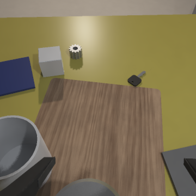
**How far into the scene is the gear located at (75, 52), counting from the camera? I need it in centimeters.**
~45.1 cm

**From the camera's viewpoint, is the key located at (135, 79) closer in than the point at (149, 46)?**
Yes

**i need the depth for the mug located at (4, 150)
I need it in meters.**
~0.326 m

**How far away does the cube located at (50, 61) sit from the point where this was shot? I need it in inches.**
~15.9 in

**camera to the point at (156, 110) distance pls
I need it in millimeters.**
~381 mm

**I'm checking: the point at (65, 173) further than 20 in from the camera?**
No

